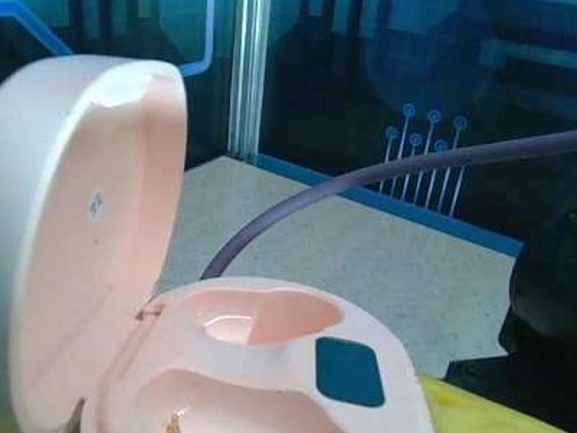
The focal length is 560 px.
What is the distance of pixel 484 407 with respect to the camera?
7.4 centimetres

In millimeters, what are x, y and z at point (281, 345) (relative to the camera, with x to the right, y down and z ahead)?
(-1, 17, 74)

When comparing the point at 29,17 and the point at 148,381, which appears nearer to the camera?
the point at 148,381

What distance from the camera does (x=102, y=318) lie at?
7.5 cm

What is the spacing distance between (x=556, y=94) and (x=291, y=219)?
35.5cm

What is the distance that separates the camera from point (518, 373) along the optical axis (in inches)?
7.43

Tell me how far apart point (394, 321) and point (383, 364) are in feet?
1.690

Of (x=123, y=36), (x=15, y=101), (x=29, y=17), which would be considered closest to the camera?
(x=15, y=101)

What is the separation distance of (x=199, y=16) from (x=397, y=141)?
1.111 ft

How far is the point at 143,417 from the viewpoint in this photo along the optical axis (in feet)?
0.199

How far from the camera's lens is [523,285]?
0.187 meters

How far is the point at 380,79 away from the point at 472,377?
668 mm

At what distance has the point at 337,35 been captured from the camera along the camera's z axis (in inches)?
31.99

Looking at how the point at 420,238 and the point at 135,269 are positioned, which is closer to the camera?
the point at 135,269

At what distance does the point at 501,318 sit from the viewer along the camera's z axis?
1.948 feet

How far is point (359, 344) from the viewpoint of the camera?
7.7 cm

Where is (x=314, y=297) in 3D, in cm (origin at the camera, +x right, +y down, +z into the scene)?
(0.4, 1.3, 9.0)

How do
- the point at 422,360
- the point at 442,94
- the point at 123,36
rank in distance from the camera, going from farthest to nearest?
the point at 442,94, the point at 123,36, the point at 422,360

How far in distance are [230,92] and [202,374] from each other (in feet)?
2.873

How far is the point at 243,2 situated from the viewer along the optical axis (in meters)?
0.839

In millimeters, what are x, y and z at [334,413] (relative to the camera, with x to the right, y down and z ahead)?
(5, 22, 62)

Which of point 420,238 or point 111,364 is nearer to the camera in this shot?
point 111,364

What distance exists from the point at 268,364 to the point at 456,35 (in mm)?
732
